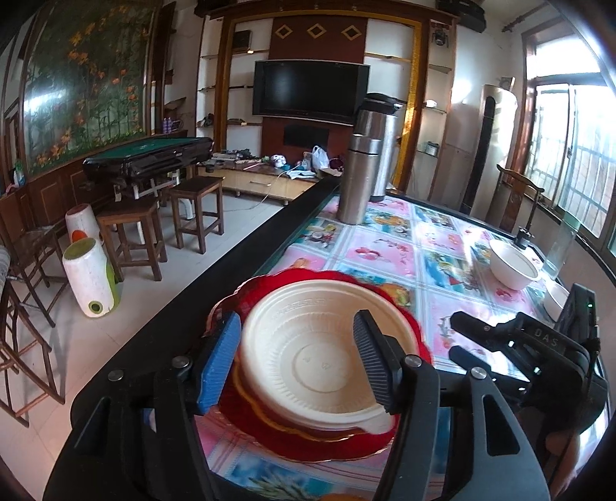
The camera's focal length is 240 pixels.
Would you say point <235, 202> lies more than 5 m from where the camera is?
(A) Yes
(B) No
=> B
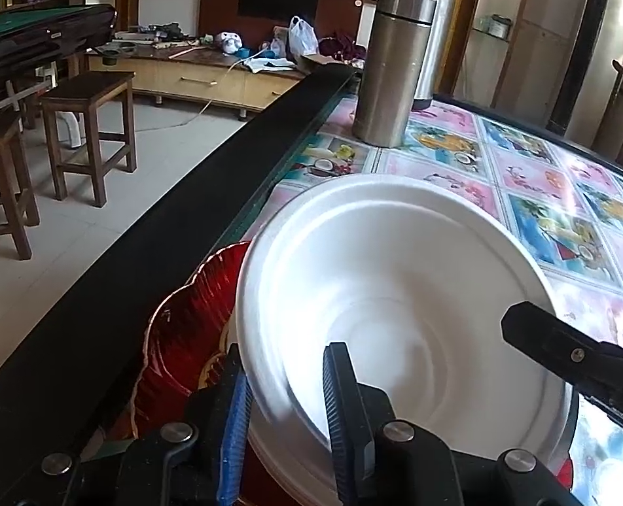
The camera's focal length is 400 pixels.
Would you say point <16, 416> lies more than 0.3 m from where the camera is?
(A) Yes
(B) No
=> B
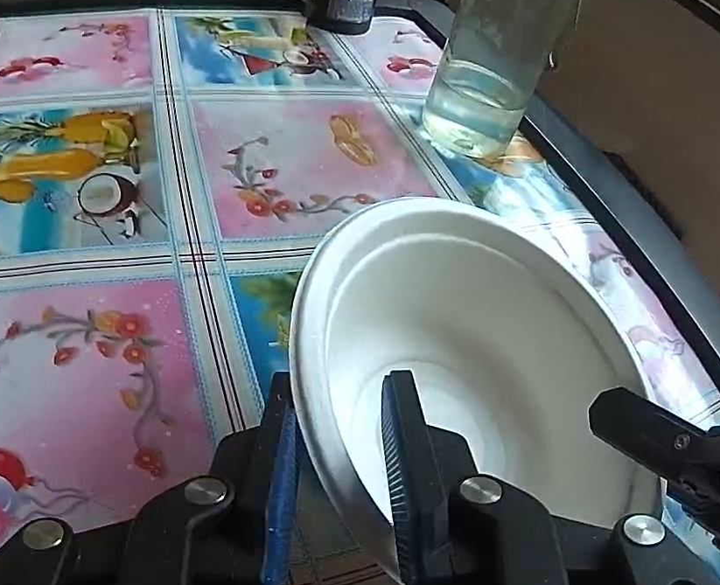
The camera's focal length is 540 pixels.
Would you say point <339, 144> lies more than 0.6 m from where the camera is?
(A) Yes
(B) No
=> B
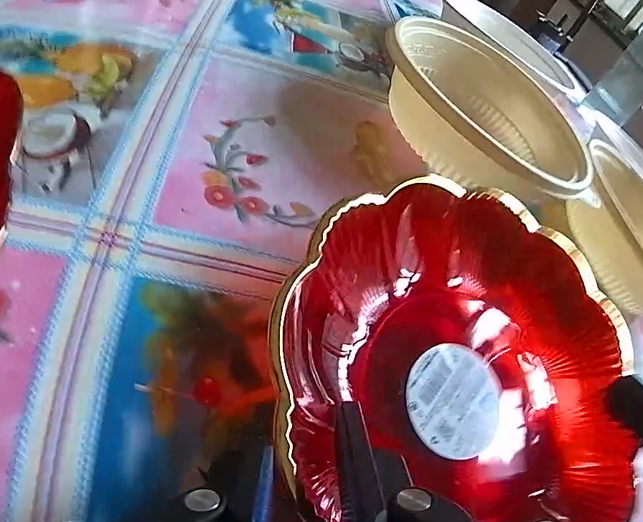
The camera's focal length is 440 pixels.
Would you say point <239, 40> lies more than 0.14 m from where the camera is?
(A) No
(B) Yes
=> B
